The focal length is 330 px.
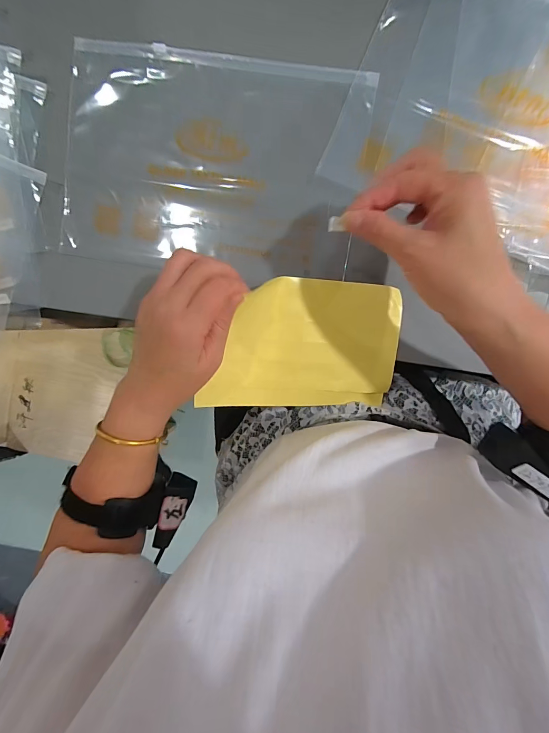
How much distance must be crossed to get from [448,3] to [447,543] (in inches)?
17.39

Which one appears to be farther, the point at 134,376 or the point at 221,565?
the point at 134,376

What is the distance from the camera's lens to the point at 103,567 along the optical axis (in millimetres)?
274

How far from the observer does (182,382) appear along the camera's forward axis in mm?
268

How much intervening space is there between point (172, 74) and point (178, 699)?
0.459m

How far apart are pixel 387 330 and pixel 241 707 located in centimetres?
29.1

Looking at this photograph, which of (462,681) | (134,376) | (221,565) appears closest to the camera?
(462,681)

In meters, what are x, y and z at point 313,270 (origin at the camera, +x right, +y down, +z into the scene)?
(0.040, -0.098, 0.339)

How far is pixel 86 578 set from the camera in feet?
0.852

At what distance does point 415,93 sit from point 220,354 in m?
0.305

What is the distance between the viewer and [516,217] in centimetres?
31.2

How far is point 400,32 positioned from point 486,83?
0.091 m

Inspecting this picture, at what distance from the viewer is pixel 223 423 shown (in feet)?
1.676

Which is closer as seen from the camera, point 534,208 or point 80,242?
point 534,208

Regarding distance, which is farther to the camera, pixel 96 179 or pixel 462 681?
pixel 96 179

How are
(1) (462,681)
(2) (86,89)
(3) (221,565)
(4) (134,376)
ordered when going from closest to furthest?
(1) (462,681) < (3) (221,565) < (4) (134,376) < (2) (86,89)

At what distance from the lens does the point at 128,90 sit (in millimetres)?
318

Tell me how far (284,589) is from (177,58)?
1.467 feet

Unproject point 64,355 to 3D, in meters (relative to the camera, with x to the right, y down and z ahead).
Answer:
(-0.492, -0.025, 0.774)

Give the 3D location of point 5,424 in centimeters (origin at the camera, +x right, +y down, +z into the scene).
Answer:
(-63.3, 13.6, 77.8)

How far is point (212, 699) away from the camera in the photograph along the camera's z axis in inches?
5.76

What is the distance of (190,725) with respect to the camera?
0.458 feet

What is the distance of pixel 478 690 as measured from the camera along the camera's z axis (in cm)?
13.0
